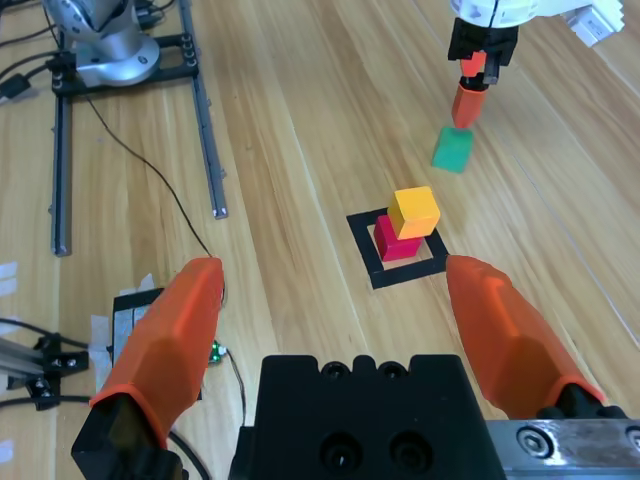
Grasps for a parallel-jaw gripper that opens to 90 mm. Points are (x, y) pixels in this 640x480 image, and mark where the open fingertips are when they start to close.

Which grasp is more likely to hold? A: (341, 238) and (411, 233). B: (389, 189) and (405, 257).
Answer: B

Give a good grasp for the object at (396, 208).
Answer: [[371, 209], [437, 202]]

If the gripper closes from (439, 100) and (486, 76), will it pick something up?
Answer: No

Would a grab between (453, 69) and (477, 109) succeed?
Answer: Yes

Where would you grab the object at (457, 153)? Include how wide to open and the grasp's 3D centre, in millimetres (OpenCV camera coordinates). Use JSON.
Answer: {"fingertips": [[438, 71], [496, 114]], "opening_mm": 88, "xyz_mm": [168, -179, 446]}

